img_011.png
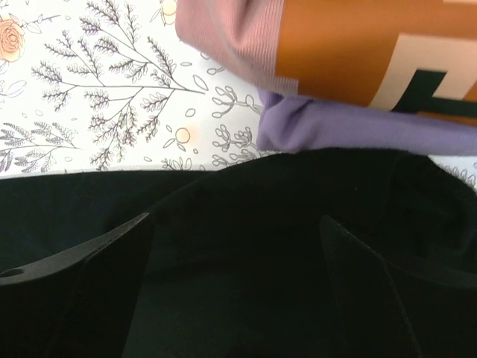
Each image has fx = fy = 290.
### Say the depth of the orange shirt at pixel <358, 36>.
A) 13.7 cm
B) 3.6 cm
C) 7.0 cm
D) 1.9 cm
C

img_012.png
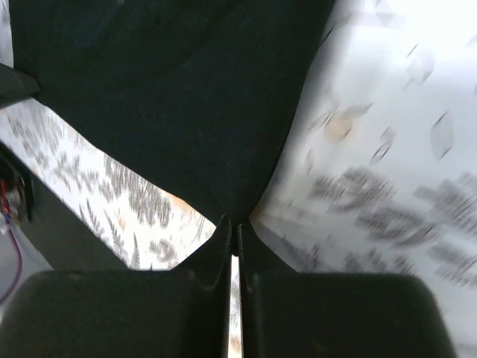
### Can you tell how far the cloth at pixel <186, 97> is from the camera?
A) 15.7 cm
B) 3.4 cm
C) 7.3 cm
A

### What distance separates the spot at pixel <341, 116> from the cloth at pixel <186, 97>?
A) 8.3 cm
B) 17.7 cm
A

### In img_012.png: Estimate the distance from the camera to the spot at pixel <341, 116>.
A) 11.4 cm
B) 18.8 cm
A

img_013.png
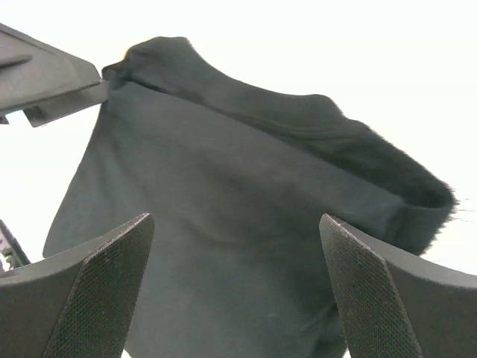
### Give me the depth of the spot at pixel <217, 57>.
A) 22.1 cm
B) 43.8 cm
A

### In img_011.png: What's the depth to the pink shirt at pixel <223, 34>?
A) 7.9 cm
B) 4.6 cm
A

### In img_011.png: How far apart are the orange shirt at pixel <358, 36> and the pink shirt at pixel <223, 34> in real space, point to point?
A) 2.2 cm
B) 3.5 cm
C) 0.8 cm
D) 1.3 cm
B

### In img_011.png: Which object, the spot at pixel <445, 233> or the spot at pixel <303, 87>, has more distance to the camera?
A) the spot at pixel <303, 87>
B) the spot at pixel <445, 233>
B

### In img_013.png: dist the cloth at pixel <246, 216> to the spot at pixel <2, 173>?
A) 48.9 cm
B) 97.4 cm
A

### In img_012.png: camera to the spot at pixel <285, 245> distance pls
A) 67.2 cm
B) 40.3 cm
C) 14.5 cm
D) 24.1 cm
C

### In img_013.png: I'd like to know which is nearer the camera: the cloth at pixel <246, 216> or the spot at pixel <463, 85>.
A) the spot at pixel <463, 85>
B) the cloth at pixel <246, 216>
A

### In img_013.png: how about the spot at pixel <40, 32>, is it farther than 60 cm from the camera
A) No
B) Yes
A

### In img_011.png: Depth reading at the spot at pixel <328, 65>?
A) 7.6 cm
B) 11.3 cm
A

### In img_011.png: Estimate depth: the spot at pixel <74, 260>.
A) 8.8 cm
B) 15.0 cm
A

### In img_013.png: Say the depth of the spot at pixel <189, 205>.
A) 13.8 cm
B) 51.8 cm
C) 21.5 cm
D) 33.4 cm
C

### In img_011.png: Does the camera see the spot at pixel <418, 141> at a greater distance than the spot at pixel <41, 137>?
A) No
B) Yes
A

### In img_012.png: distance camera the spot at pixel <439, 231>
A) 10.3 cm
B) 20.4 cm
A

